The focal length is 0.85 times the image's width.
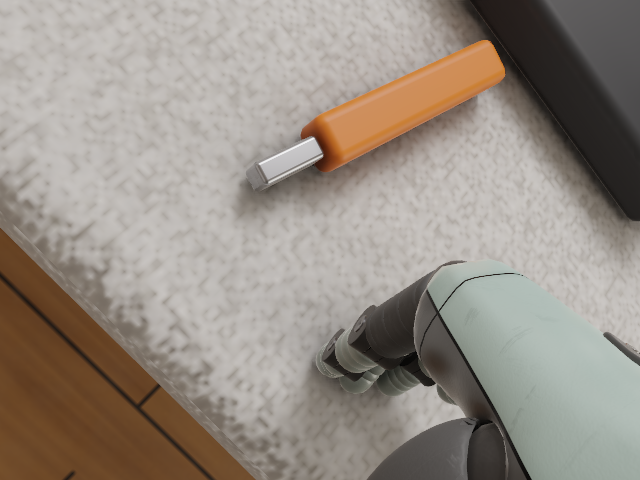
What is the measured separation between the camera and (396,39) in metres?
0.265

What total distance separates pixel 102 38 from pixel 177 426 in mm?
846

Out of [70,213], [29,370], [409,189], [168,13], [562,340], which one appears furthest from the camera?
[29,370]

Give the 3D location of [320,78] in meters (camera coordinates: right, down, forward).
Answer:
(0.000, -0.072, 0.244)

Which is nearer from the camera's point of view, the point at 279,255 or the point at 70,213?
the point at 70,213

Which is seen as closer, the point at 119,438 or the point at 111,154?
the point at 111,154

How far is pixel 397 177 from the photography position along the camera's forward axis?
25.4 cm

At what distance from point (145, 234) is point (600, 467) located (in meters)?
0.167

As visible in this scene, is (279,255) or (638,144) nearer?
(279,255)

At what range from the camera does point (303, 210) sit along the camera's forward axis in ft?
0.757

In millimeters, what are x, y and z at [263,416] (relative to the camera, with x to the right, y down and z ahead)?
(-22, 68, 213)

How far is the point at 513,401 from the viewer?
0.299 ft

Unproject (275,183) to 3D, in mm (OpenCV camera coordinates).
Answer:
(-18, -23, 221)

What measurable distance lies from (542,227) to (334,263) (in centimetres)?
12.5

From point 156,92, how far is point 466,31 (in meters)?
0.166

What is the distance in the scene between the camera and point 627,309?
307 millimetres

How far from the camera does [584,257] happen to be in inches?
11.75

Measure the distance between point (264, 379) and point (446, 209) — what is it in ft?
0.388

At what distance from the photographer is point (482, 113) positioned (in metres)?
0.282

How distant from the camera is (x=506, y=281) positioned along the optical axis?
0.403ft

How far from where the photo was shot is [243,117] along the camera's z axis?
0.739 ft

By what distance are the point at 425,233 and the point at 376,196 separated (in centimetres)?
3.0

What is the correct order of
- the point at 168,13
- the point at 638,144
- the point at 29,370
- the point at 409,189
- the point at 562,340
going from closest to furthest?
1. the point at 562,340
2. the point at 168,13
3. the point at 409,189
4. the point at 638,144
5. the point at 29,370
